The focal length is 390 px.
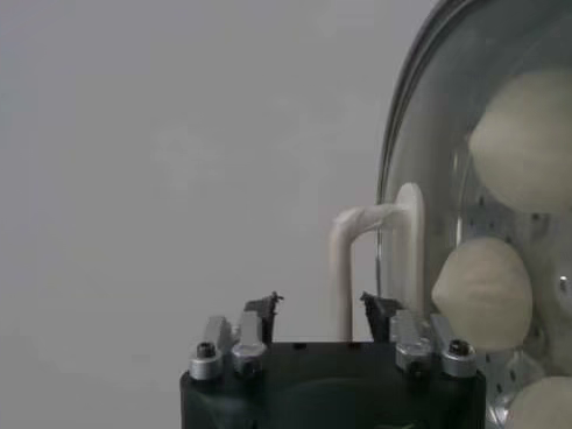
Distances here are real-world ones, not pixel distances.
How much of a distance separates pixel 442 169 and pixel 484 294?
0.103 metres

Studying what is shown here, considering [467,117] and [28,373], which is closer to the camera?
[467,117]

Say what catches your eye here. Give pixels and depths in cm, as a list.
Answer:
- lid (534,220): 23.5 cm

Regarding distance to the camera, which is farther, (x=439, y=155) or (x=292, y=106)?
(x=292, y=106)

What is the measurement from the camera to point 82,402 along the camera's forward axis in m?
0.547

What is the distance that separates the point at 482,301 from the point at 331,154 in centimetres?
36.8

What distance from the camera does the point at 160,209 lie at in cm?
55.6

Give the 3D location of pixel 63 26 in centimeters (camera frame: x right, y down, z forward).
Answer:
(-33.4, -28.2, 59.0)

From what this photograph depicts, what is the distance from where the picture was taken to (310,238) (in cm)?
55.5

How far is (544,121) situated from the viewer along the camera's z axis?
0.183m

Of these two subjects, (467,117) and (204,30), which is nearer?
(467,117)

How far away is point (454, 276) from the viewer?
0.862ft

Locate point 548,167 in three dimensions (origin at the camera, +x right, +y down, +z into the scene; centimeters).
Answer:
(13.1, -2.4, 18.6)

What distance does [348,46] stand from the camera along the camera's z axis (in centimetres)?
60.1

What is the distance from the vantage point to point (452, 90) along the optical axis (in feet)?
0.852

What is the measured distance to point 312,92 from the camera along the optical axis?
0.589 meters

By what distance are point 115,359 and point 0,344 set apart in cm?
16.6

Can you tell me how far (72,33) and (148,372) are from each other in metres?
0.514
